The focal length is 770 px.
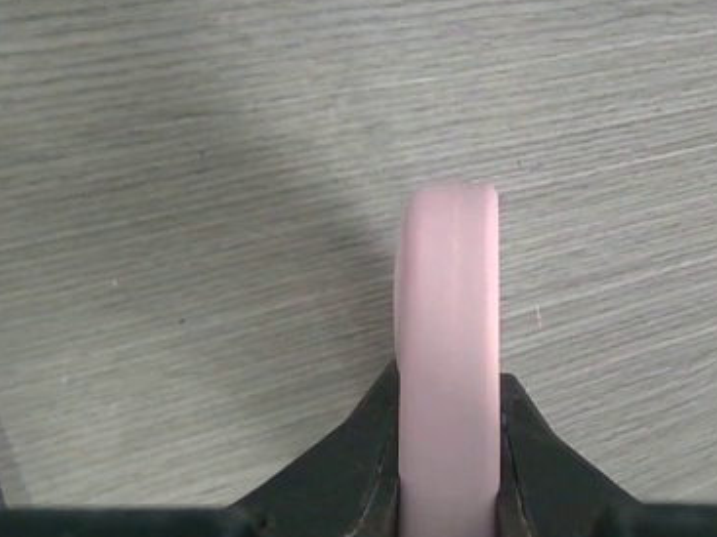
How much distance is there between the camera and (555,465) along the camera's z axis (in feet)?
0.299

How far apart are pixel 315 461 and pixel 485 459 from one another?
0.071 feet

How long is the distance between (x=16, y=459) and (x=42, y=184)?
0.070 m

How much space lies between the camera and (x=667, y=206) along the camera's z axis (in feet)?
0.793

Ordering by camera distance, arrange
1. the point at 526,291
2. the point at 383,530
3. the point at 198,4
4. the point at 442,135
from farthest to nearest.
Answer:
the point at 526,291 > the point at 442,135 > the point at 198,4 > the point at 383,530

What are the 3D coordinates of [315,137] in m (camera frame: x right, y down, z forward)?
(-0.010, -0.034, 0.202)

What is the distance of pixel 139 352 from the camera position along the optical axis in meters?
0.203

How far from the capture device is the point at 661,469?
27.4cm

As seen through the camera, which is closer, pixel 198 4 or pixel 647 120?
pixel 198 4

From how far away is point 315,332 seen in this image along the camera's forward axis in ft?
0.710

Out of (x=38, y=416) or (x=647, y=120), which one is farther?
(x=647, y=120)

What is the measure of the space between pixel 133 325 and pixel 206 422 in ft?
0.111

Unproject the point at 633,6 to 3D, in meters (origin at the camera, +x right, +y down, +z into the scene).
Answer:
(0.081, -0.077, 0.219)

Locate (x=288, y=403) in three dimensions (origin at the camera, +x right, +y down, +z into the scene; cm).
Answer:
(-1.9, 3.8, 21.9)

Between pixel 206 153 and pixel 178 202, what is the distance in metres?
0.014

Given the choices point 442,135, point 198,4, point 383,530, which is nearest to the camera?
point 383,530

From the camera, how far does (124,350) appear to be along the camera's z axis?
202mm

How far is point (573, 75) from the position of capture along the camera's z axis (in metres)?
0.219

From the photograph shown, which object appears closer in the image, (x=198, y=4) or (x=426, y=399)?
(x=426, y=399)

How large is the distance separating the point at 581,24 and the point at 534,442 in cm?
15.3

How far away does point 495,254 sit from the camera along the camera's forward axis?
9.7cm

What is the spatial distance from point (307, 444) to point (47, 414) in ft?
0.224

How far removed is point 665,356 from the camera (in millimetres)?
259
